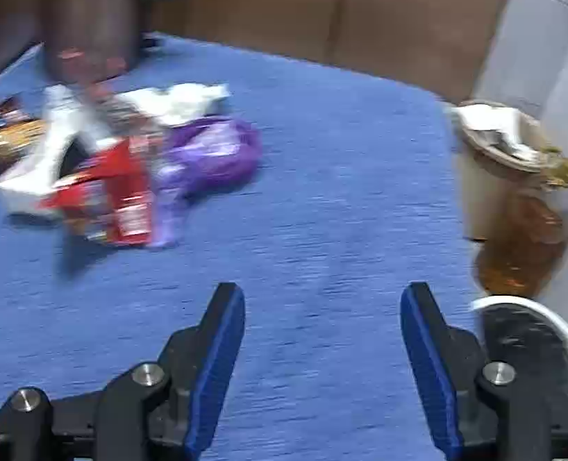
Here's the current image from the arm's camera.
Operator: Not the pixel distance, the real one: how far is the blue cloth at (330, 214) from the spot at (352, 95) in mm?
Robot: 218 millimeters
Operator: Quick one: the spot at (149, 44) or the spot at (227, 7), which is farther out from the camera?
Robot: The spot at (227, 7)
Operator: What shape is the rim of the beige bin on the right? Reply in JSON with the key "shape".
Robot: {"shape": "round"}
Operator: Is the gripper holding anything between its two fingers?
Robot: No, there is nothing between the gripper's fingers.
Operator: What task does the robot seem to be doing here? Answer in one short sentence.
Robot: It seems to be clearing wrappers and other litter off a table into a bin.
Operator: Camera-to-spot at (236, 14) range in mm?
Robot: 1106 millimeters
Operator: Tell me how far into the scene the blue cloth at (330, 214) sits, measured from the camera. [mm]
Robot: 356 millimeters
